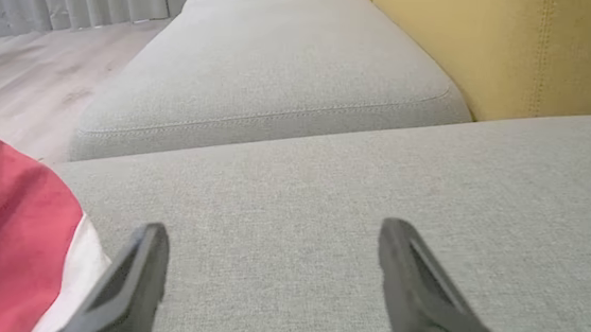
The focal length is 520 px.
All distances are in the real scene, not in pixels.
The distance from the spot at (544, 216) to the spot at (590, 47) is 13.9 in.
Taking depth into account, the spot at (229, 275) and the spot at (439, 187) are 6.4 in apart.
The 3D distance between the spot at (320, 159) and the spot at (180, 329) comes to 8.3 in.
Seen from the camera, the spot at (180, 329) lies at a depth of 9.9 in.
Measured from the camera, the closer of the spot at (49, 73) and the spot at (590, 47) is the spot at (590, 47).
The range from the camera to the spot at (544, 216) is 12.7 in.
